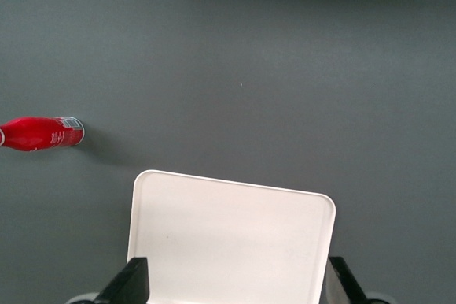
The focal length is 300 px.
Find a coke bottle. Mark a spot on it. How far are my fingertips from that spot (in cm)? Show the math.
Where the fingertips would meet: at (234, 262), depth ≈ 15.5 cm
Coke bottle: at (25, 133), depth ≈ 35.3 cm
Ahead = object depth - fingertip depth = 35.3 - 15.5 = 19.8 cm
Right of the fingertips ≈ -25.8 cm
Down from the fingertips ≈ -8.2 cm
Distance = sqrt(ahead^2 + right^2 + down^2) = sqrt(19.8^2 + (-25.8)^2 + (-8.2)^2) = 33.5 cm
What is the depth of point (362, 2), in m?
0.520
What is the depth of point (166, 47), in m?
0.538
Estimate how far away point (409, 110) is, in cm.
53.8
